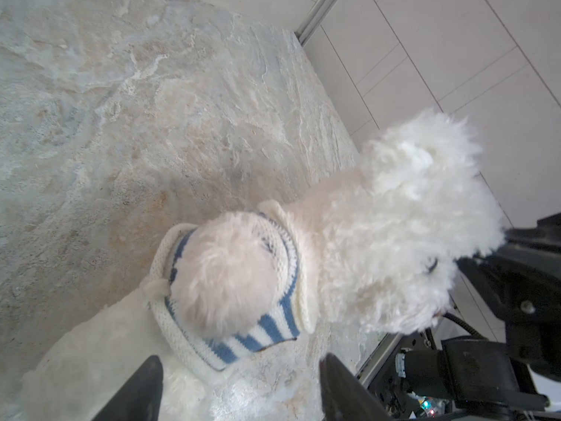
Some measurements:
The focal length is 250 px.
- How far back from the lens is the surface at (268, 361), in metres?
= 0.299
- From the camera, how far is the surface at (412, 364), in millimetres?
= 424
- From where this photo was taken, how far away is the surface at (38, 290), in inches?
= 7.1
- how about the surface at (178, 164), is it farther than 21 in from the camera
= No.
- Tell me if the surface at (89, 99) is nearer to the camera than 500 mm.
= Yes.
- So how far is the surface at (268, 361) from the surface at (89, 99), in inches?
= 14.7
